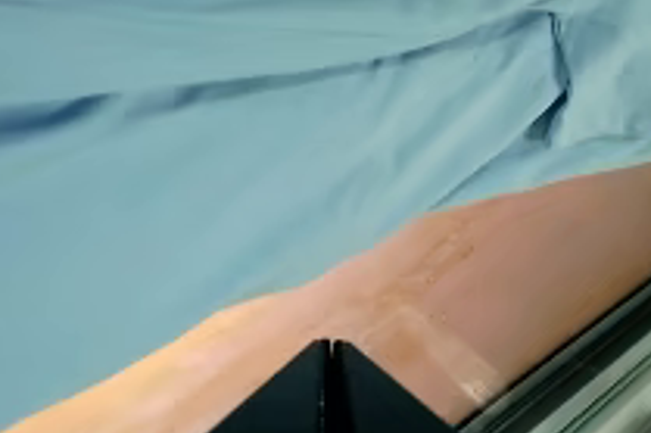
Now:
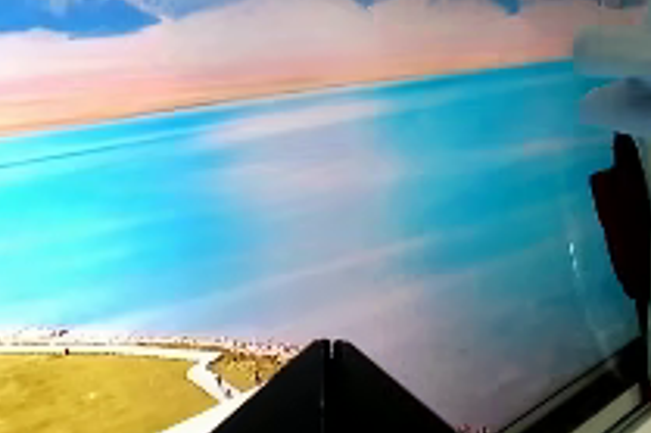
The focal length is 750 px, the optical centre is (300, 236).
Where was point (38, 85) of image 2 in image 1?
out of view
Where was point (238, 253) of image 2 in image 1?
[277, 175]
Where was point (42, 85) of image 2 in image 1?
out of view
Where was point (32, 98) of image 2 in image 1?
out of view
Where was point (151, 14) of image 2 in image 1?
out of view
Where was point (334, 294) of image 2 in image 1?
[406, 214]
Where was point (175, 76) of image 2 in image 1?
out of view
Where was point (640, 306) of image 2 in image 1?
out of view
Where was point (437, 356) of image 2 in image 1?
[518, 273]
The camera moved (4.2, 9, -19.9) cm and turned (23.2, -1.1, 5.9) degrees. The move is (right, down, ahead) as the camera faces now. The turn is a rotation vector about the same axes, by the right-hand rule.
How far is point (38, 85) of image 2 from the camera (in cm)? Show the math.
Same point in image 1: out of view, so can't triangulate
Depth by eye: about 42.3 cm
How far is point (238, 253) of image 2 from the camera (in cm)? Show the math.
Same point in image 1: (277, 175)
Lens distortion: small
With the camera's turn undone = (277, 175) rotated by (-23.2, 1.1, -5.9) degrees = (301, 489)
Disparity in y = 489 - 253 = 236 px
Pixels from centre = 489 - 236 = 253 px
Depth = (focal length * move down - pixels from centre * move ahead) / disparity = (750 * 9 - 253 * (-19.9)) / 236 = (6750 - (-5034.7)) / 236 = 11784.7 / 236 = 49.9 cm
